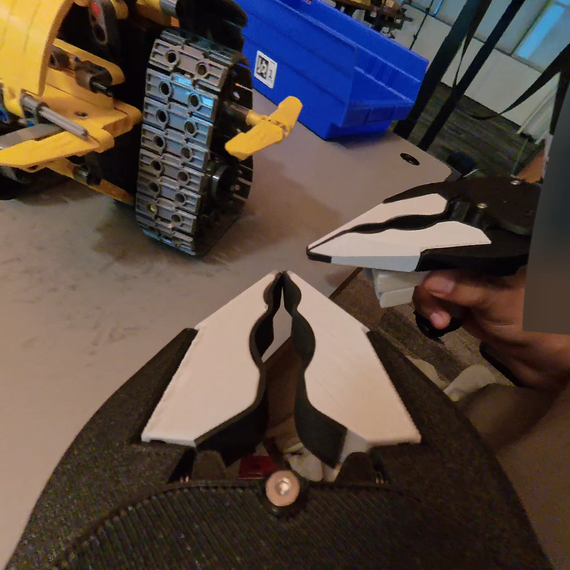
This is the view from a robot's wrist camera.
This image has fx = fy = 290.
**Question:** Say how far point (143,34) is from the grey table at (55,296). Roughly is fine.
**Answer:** 140 mm

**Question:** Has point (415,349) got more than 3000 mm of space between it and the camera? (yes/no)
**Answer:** no

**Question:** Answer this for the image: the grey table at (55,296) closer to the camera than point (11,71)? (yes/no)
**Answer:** no

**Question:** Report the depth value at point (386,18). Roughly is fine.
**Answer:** 3597 mm

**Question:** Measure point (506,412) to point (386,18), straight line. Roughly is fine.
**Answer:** 4763 mm

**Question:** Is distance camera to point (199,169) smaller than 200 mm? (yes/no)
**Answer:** yes

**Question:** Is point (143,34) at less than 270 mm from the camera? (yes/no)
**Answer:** yes

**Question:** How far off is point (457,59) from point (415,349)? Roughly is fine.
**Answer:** 6176 mm

